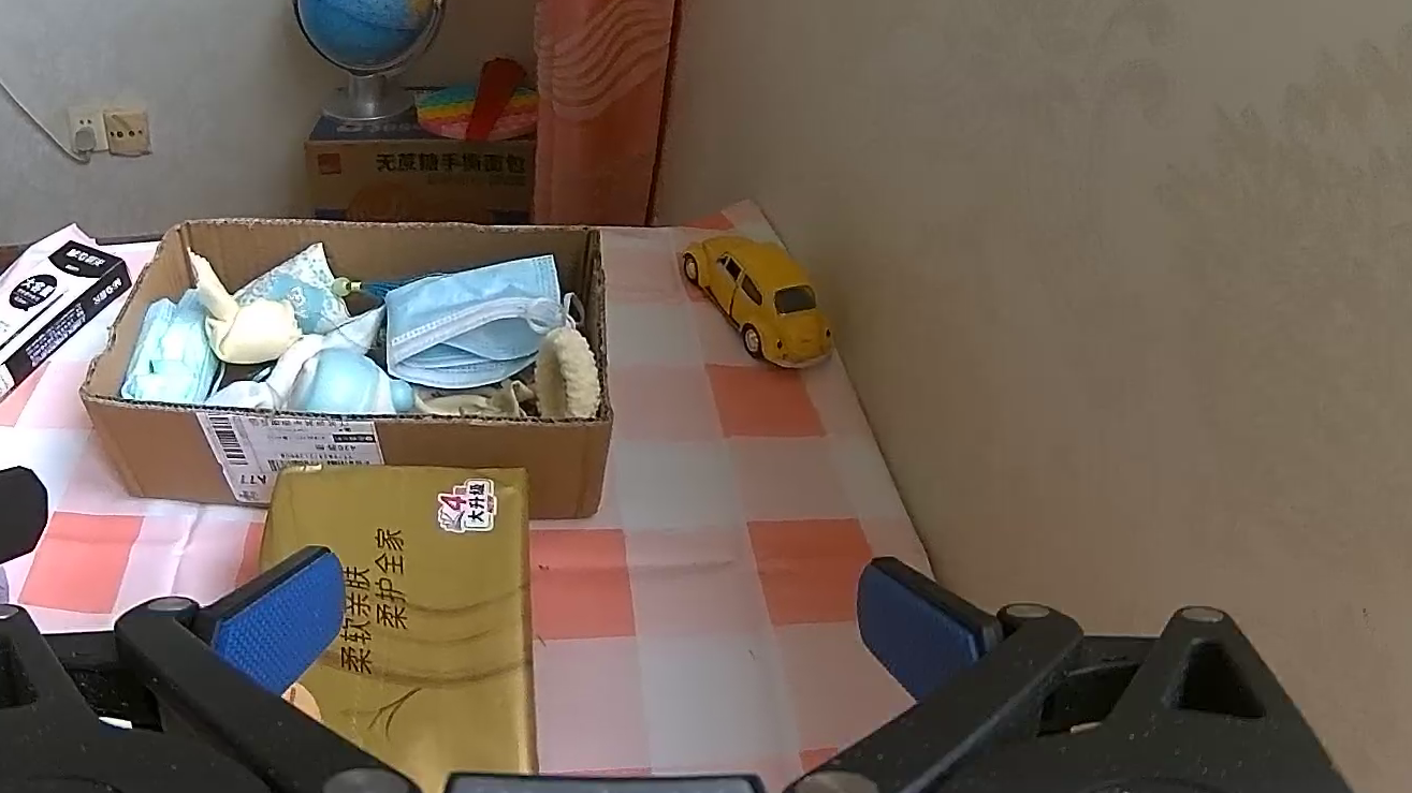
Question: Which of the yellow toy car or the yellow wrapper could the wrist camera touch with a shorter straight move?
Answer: the yellow wrapper

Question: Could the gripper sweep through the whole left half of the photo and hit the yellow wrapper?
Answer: yes

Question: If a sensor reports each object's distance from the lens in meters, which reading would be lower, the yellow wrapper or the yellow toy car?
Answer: the yellow wrapper

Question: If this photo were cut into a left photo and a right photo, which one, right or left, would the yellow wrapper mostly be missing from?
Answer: right

